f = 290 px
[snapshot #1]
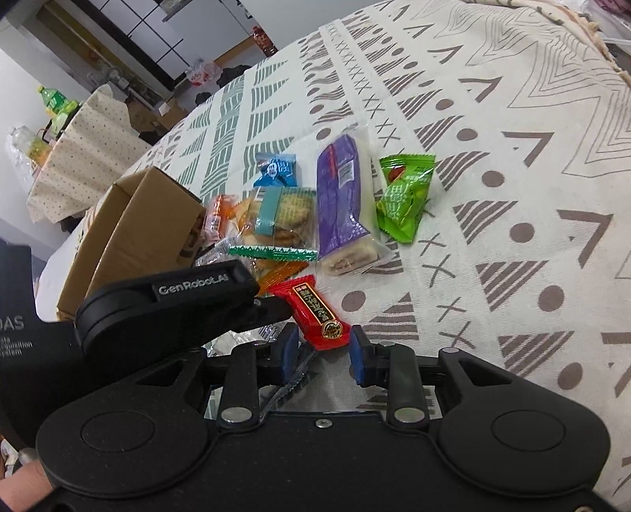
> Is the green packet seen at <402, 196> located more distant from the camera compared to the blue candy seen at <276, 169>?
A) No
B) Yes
A
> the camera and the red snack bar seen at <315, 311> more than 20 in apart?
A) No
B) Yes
A
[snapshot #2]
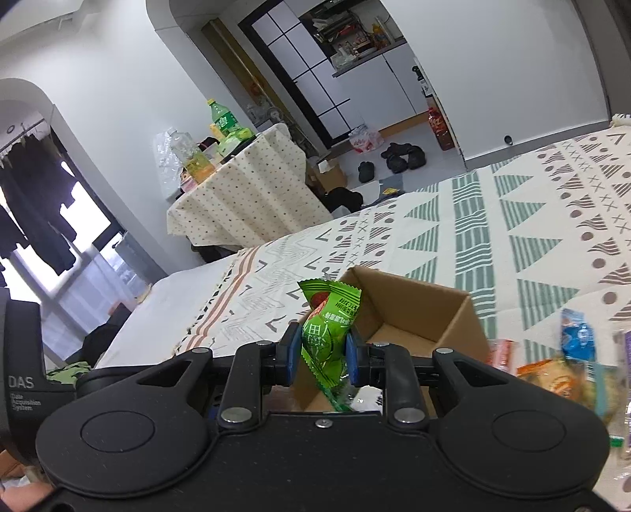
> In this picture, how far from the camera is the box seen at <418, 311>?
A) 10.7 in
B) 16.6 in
A
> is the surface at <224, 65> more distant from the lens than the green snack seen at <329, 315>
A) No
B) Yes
B
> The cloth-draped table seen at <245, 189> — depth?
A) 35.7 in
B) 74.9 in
A
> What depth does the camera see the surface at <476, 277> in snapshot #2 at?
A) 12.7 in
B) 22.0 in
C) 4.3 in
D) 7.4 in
A
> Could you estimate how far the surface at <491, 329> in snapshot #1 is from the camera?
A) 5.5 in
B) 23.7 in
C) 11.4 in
A
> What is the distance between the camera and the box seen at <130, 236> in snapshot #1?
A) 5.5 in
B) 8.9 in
B
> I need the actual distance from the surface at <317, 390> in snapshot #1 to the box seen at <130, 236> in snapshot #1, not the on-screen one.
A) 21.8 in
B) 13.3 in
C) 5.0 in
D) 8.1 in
D
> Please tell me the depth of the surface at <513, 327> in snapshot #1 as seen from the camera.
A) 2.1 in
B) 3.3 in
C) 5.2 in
C
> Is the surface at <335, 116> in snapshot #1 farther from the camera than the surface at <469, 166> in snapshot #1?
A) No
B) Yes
B
